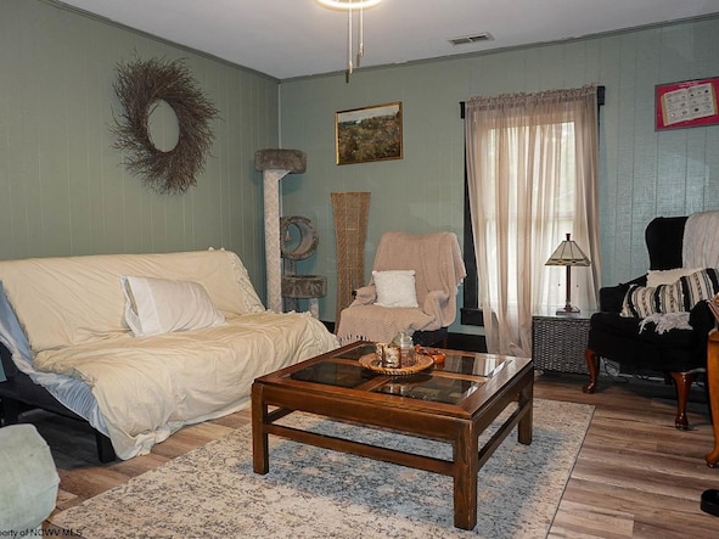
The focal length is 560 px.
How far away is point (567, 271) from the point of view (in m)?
3.97

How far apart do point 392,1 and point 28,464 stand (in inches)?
129

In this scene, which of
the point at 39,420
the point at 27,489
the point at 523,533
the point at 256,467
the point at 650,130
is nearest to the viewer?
the point at 27,489

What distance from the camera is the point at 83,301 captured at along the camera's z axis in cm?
318

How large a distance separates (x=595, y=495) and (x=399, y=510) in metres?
0.79

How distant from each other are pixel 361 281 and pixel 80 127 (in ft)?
8.34

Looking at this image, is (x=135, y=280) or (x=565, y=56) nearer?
(x=135, y=280)

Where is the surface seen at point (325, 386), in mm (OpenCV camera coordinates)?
(-138, 475, 2278)

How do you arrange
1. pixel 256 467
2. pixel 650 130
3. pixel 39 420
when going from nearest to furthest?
pixel 256 467 < pixel 39 420 < pixel 650 130

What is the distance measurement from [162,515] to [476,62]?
154 inches

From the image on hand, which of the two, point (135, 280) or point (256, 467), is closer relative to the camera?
point (256, 467)

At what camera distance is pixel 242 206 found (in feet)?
16.4

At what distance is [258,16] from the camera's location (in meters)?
3.69

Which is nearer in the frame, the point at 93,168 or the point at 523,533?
the point at 523,533

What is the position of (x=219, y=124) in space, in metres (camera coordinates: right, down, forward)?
(-1.17, -1.21, 4.68)

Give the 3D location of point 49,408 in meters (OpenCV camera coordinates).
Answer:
(-1.51, 0.68, 2.73)

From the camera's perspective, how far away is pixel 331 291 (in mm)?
5274

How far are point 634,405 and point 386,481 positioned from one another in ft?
5.93

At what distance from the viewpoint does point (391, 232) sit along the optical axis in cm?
467

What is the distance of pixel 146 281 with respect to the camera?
133 inches

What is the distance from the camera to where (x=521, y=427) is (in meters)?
2.71

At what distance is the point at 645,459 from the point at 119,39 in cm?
401

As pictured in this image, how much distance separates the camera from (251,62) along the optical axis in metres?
4.76
